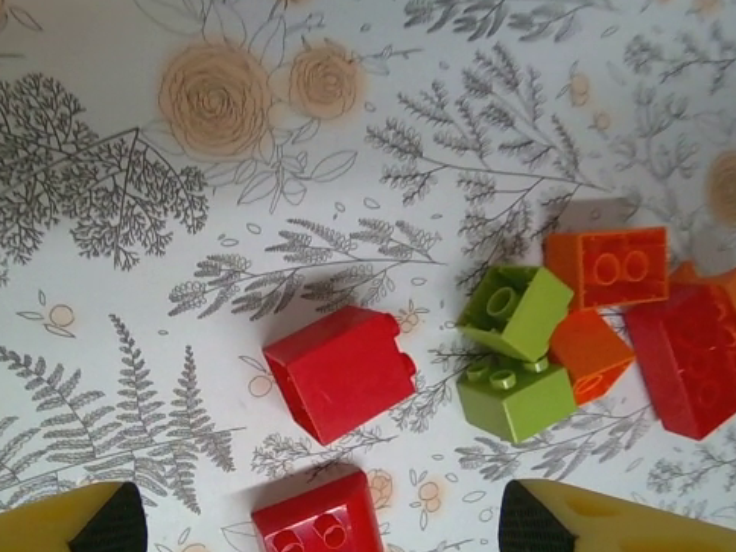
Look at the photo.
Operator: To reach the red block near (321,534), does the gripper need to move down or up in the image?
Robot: down
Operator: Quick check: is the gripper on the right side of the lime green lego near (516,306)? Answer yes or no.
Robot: no
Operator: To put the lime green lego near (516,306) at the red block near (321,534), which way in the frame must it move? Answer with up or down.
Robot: down
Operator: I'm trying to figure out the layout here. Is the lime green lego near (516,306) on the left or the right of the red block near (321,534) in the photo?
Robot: right
